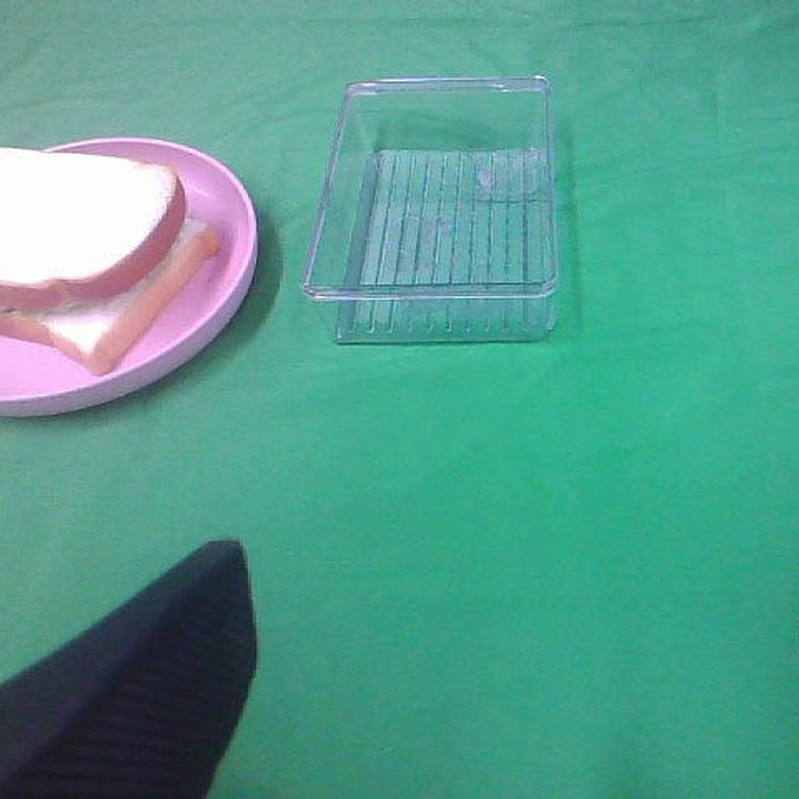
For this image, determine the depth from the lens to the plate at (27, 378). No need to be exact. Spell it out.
forty-four centimetres
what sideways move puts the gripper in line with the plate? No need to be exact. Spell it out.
twenty-five centimetres to the left
